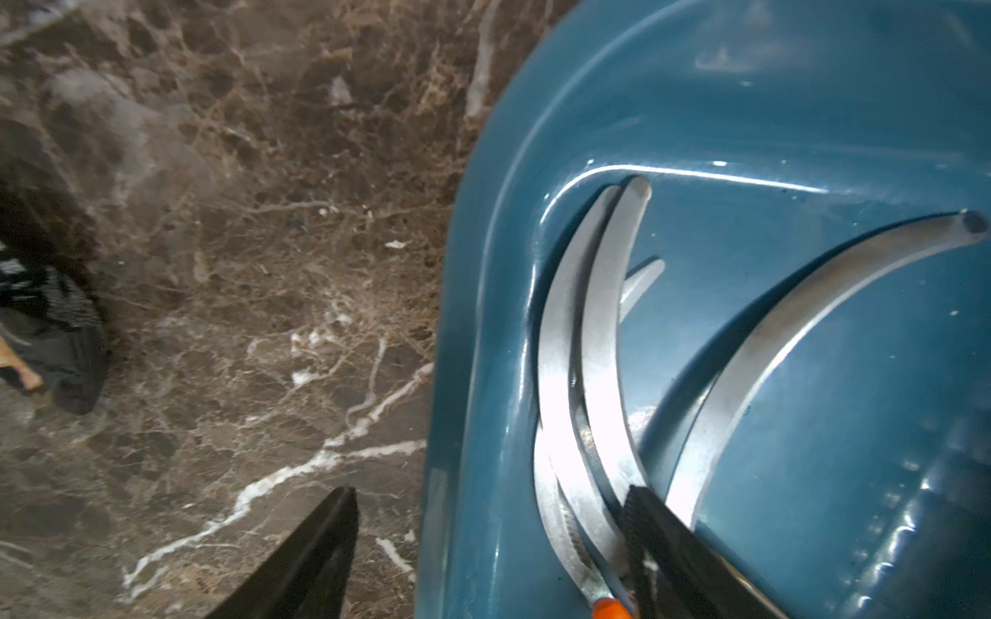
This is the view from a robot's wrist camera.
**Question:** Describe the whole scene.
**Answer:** A plastic bin with rounded corners sits on a brown marble-patterned surface with pale veins. Several curved, silvery, blade-like pieces lie inside it, and a bit of something orange shows near the bottom edge. Two blurry dark gripper fingers reach in from the bottom, and a dark object is partly visible at the left edge.

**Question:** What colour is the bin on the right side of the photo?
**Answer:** Blue.

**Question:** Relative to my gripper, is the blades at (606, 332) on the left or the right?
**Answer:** right

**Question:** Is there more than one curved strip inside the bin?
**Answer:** Yes, there are several.

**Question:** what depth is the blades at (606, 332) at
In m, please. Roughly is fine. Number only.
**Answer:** 0.13

